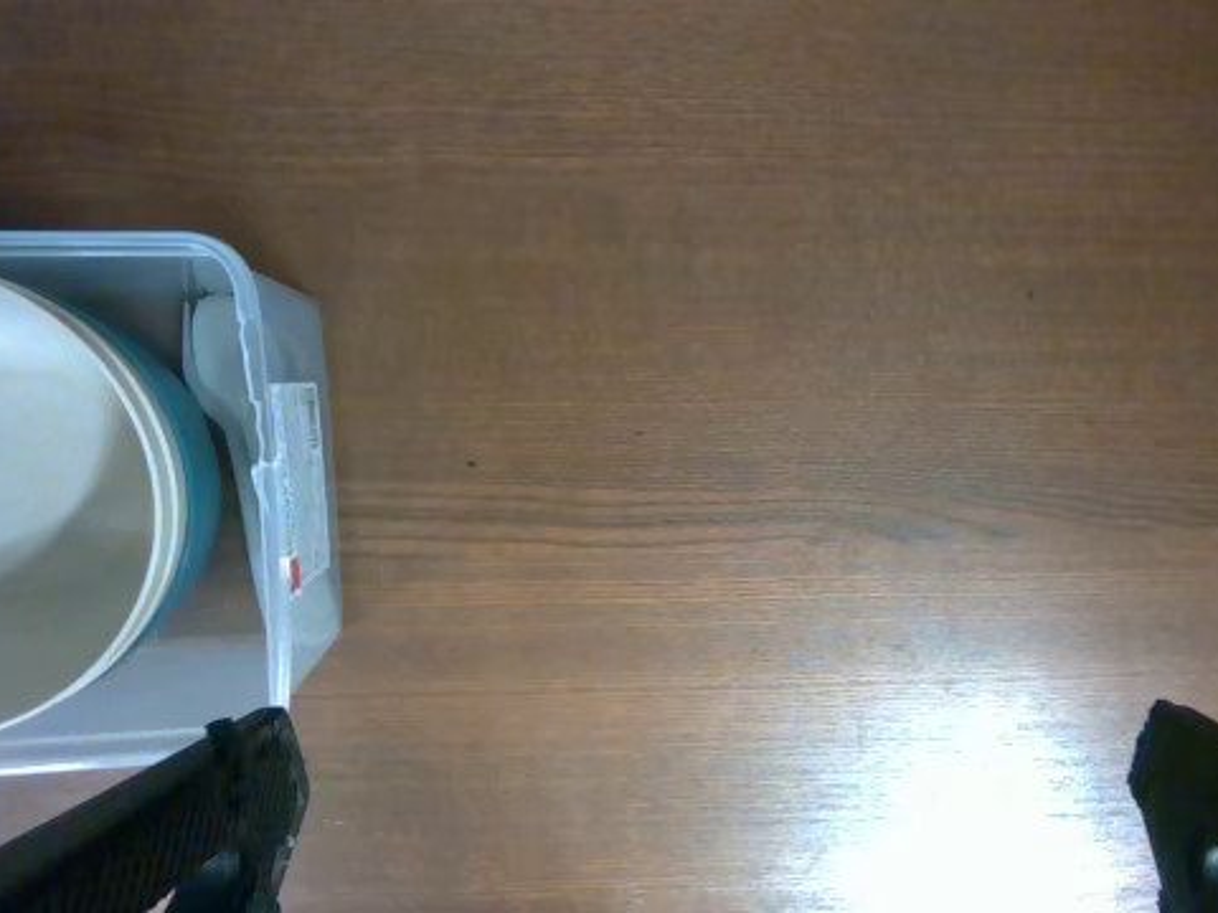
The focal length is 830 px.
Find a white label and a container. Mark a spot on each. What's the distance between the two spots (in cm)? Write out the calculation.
White label: pixel (293, 396), depth ≈ 32.3 cm
Container: pixel (163, 282), depth ≈ 36.6 cm
Difference in the image plane ≈ 9.7 cm
Depth difference = 36.6 − 32.3 = 4.3 cm
Straight-line distance = √(difference in the image plane² + depth difference²) = √(9.7² + 4.3²) = 10.6 cm
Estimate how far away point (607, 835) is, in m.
0.409
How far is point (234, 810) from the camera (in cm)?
8.2
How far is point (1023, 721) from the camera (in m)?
0.423
